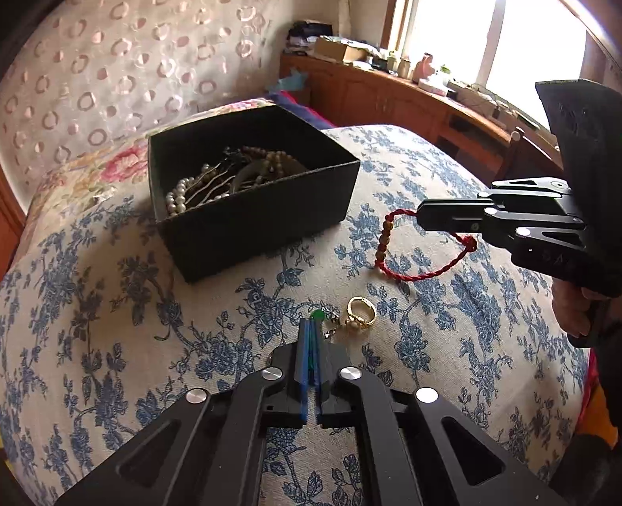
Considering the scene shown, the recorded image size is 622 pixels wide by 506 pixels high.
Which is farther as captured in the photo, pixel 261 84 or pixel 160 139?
pixel 261 84

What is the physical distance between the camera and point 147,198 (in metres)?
0.191

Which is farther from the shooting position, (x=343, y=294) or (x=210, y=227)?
(x=343, y=294)

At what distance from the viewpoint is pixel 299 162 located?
7.52 inches

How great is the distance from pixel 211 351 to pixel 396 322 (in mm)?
113

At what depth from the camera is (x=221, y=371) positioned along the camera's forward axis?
11.3cm

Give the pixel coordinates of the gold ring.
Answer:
[360, 315]

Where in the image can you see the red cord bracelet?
(410,269)

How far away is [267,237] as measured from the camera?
6.01 inches

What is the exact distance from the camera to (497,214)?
104 mm

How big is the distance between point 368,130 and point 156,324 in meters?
0.352

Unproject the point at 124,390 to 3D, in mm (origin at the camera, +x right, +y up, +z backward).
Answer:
(-110, -79, -93)

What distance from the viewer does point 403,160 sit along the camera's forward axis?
0.280 meters

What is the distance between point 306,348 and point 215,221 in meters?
0.078

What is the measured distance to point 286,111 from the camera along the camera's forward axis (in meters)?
0.198

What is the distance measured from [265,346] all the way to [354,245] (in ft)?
0.319

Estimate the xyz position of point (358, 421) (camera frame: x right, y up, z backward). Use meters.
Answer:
(0.015, -0.051, -0.059)

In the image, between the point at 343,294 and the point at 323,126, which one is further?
the point at 323,126

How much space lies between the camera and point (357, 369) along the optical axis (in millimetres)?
78
